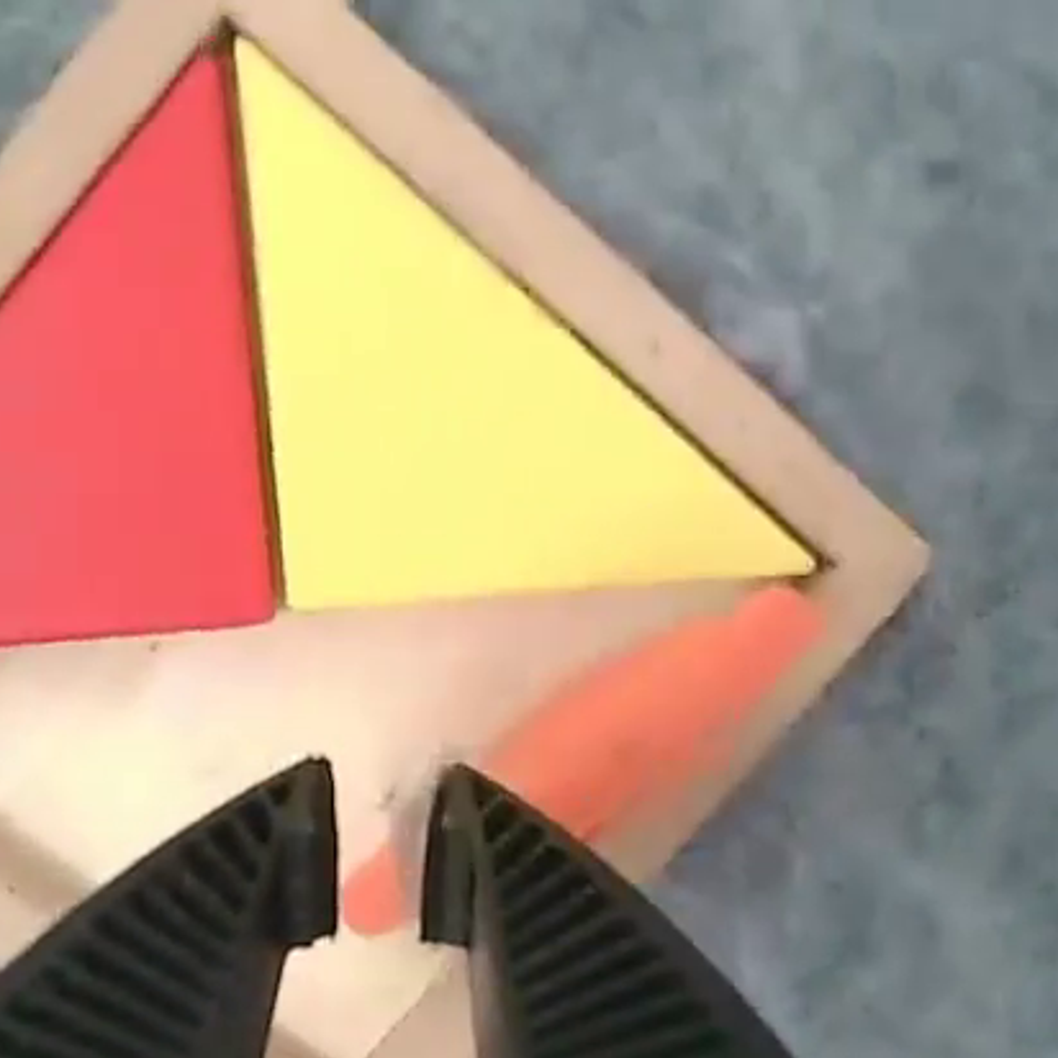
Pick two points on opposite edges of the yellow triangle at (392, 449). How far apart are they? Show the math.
Real size ≈ 4.6 cm
Endpoints: (283, 569), (530, 298)
Apparent size = √((530 − 283)² + (569 − 298)²) = 367 px
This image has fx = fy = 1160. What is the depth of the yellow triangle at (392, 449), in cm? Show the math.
Depth = focal length × real size ÷ apparent size = 1160 × 4.6 ÷ 367 = 14.5 cm
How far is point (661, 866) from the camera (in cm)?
16.8
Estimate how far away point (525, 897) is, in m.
0.109
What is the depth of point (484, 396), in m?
0.144
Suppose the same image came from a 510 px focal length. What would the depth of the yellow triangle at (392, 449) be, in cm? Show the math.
Depth = focal length × real size ÷ apparent size = 510 × 4.6 ÷ 367 = 6.4 cm
